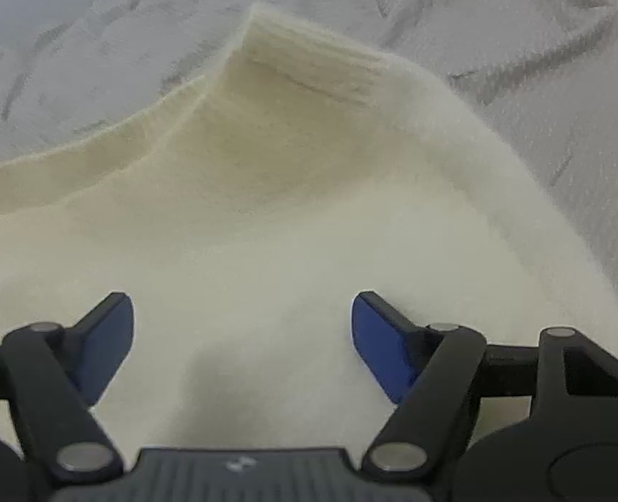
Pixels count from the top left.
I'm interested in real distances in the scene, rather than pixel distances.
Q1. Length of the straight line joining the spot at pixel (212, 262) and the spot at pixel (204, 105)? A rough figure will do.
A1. About 8 cm

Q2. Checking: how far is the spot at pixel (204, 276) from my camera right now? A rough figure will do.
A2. About 20 cm

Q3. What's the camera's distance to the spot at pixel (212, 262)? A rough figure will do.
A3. About 21 cm

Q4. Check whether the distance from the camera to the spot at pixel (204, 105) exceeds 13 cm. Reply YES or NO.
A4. YES

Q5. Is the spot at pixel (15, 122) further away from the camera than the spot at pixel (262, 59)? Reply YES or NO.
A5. YES

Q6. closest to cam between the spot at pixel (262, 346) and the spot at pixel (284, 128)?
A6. The spot at pixel (262, 346)

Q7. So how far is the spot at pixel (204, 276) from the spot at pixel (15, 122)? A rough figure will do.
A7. About 33 cm

